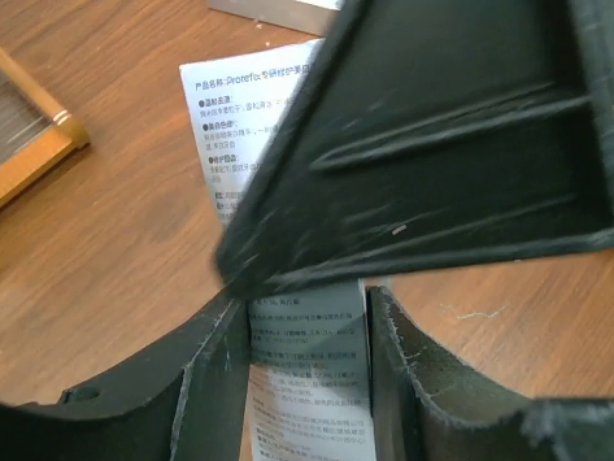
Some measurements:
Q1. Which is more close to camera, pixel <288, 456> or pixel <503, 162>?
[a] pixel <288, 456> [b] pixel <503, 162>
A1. b

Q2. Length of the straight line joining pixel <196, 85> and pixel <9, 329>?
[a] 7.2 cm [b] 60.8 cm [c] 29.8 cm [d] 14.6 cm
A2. c

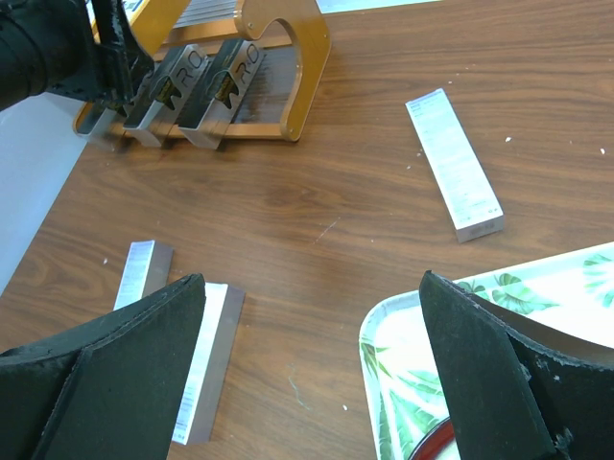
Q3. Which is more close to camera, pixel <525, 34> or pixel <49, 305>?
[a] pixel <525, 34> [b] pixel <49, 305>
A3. a

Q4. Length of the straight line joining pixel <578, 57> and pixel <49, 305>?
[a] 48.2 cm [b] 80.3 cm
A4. b

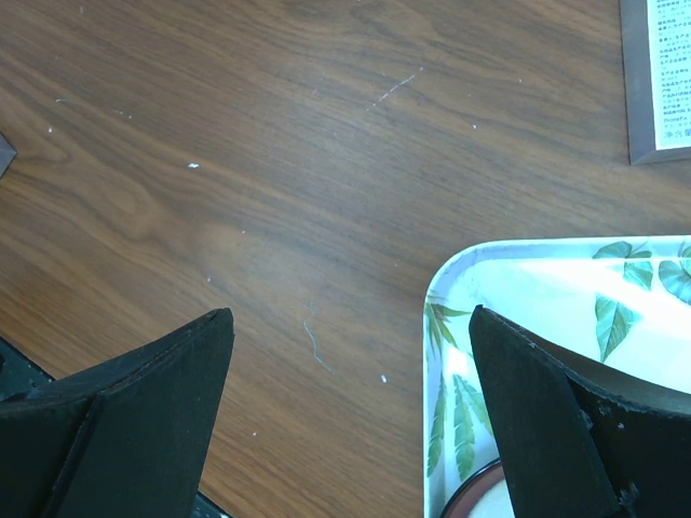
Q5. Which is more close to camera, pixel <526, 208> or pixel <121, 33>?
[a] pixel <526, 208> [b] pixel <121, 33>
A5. a

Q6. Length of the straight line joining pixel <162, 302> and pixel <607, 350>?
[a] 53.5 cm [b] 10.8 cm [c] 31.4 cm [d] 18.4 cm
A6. c

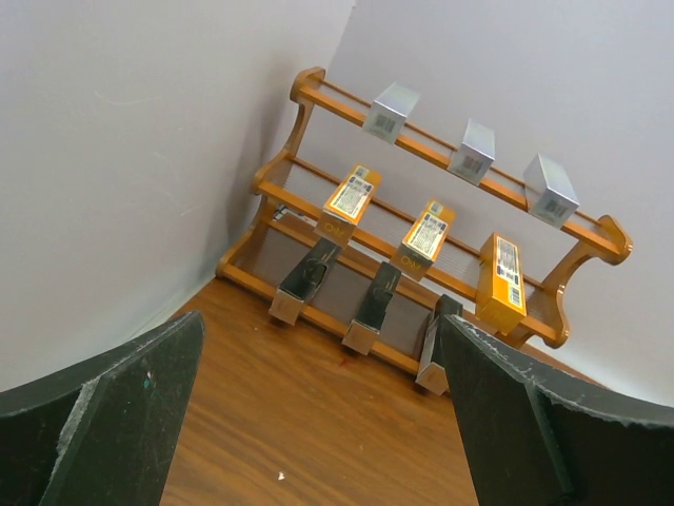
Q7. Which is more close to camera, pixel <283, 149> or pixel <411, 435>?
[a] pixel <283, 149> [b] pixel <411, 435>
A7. b

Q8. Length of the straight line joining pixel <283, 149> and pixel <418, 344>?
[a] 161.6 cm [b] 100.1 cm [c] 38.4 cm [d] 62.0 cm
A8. c

